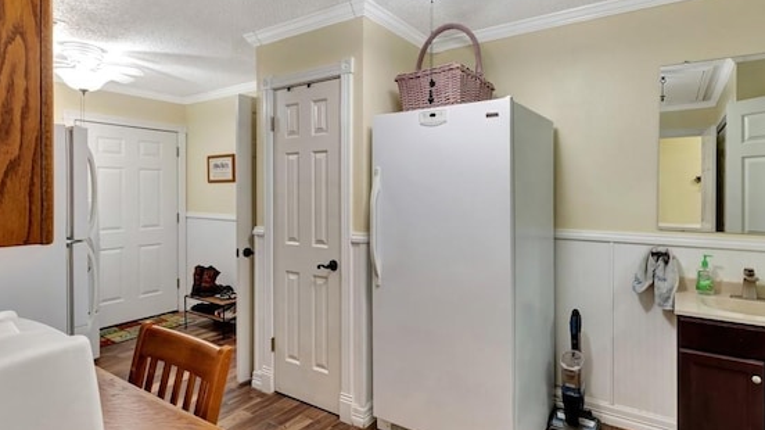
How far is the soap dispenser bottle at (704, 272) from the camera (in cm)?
217.6
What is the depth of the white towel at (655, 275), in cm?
227.7
